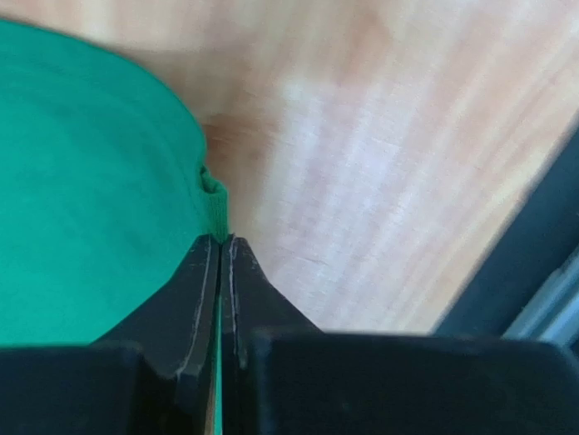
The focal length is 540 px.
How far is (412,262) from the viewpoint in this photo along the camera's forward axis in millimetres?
228

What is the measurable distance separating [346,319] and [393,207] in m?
0.06

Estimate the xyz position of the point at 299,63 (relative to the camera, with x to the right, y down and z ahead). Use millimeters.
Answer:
(3, -54, 188)

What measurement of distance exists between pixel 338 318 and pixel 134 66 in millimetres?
141

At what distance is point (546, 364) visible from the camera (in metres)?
0.04

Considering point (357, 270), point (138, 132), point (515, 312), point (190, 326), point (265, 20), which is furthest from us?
point (515, 312)

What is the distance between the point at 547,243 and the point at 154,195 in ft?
0.52

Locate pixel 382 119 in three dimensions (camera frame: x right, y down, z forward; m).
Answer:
(0.032, -0.035, 0.196)

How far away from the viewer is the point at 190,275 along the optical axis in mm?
109

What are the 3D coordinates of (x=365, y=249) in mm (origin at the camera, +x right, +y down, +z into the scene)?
(30, 13, 227)

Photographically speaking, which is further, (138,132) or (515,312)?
(515,312)

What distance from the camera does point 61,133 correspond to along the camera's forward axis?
0.672 ft

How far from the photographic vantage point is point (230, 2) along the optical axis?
179 millimetres

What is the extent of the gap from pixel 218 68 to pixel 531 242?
5.54 inches

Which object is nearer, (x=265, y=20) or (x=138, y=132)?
(x=265, y=20)

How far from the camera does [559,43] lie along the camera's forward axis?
177mm

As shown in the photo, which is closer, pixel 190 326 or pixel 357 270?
pixel 190 326

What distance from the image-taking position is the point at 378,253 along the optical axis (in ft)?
0.75

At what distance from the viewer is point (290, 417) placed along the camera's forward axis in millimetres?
32

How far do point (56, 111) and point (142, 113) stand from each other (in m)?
0.04

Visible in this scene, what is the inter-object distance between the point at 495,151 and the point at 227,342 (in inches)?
5.94

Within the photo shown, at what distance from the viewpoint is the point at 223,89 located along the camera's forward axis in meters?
0.20

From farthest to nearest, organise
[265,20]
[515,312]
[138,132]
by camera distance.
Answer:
[515,312], [138,132], [265,20]
